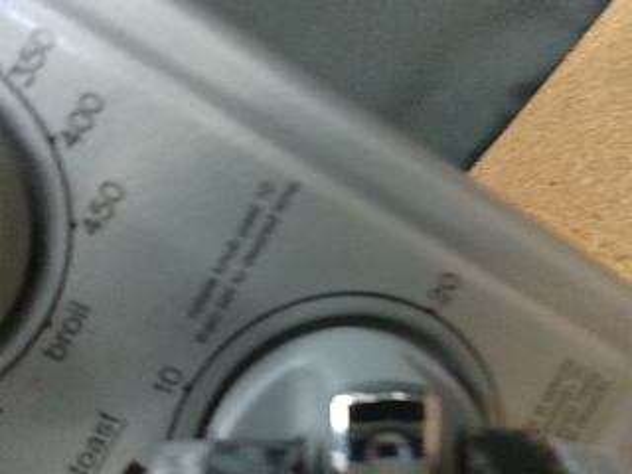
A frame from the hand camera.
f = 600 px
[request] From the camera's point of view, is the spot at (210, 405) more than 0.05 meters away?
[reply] yes
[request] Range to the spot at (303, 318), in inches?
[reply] 2.9 inches
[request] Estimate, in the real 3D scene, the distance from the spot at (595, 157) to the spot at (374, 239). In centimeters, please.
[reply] 20.6 centimeters
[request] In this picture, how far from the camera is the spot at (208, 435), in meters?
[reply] 0.072 meters
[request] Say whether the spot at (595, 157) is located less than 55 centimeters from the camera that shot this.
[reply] yes
